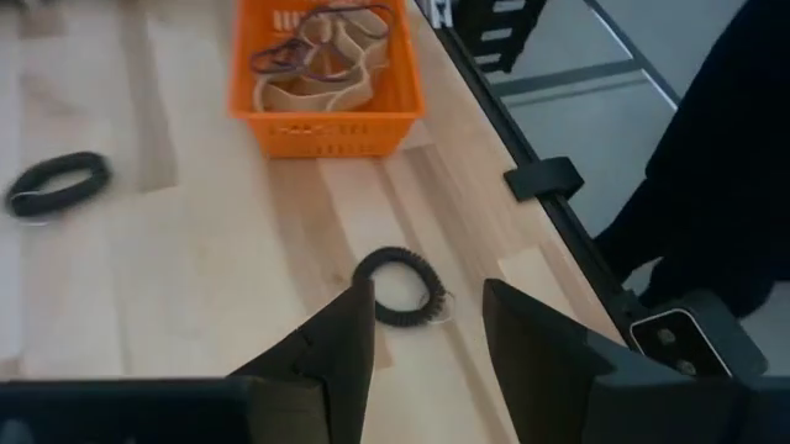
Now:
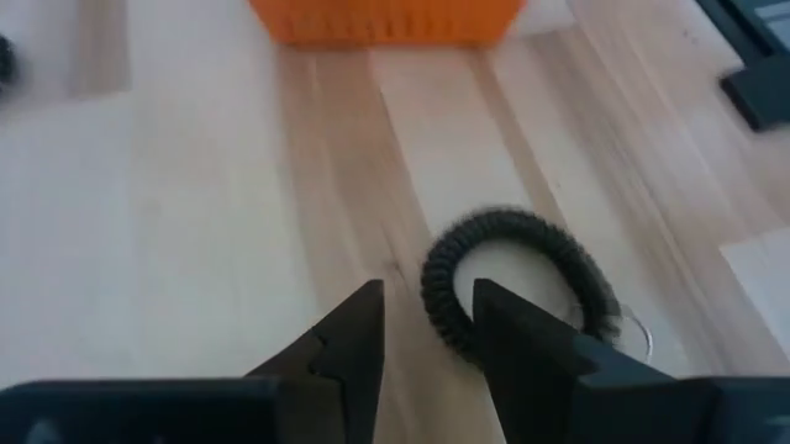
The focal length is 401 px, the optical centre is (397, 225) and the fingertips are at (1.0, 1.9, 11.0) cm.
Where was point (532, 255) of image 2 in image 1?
[406, 269]
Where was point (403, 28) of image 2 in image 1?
[337, 150]
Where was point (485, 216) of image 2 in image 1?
[383, 250]
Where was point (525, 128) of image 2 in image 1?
[403, 202]
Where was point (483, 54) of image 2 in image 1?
[380, 161]
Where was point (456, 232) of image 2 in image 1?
[369, 259]
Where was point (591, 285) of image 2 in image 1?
[432, 281]
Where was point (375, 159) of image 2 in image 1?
[325, 221]
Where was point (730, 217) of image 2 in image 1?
[503, 245]
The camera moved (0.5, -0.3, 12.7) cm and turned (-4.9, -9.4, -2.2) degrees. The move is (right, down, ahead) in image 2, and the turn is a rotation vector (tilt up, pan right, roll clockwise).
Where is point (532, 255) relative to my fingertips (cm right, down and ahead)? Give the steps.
Match in image 1: (406, 269)
Lens distortion: small
Without the rotation = (406, 269) rotated by (4.9, 9.4, 2.2) degrees = (471, 237)
Shift in x = 471 - 532 = -61 px
Pixels from centre = 471 - 397 = 74 px
Depth = (focal length · move right - pixels from centre · move ahead) / shift = (401 · 0.5 - 74 · 12.7) / (-61) = (200.5 - 939.8) / (-61) = -739.3 / (-61) = 12.1 cm
Right of the camera = (x - centre x) · depth / focal length = (532 - 397) · 12.1 / 401 = 4.1 cm
Down from the camera = (y - centre y) · depth / focal length = (255 - 225) · 12.1 / 401 = 0.9 cm
From the fingertips = (right, down, depth) - fingertips = (4.1, 0.9, 12.1) - (1.0, 1.9, 11.0) = (3.1, -1.0, 1.1) cm
Between the fingers? maybe
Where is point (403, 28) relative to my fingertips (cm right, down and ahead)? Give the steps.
Match in image 1: (337, 150)
Lens distortion: small
Without the rotation = (337, 150) rotated by (4.9, 9.4, 2.2) degrees = (406, 114)
Shift in y = 114 - 28 = 86 px
Pixels from centre = 114 - 225 = -111 px
Depth = (focal length · move down - pixels from centre · move ahead) / shift = (401 · (-0.3) - (-111) · 12.7) / 86 = (-120.3 - (-1409.7)) / 86 = 1289.4 / 86 = 15.0 cm
Right of the camera = (x - centre x) · depth / focal length = (403 - 397) · 15.0 / 401 = 0.2 cm
Down from the camera = (y - centre y) · depth / focal length = (28 - 225) · 15.0 / 401 = -7.4 cm
From the fingertips = (right, down, depth) - fingertips = (0.2, -7.4, 15.0) - (1.0, 1.9, 11.0) = (-0.8, -9.3, 4.0) cm
Between the fingers? no
